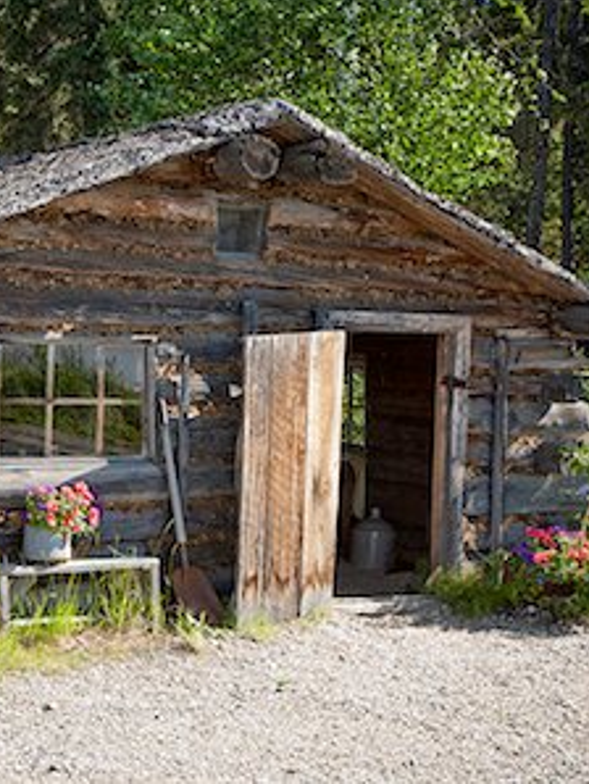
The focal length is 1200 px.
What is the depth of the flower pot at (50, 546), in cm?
810.9
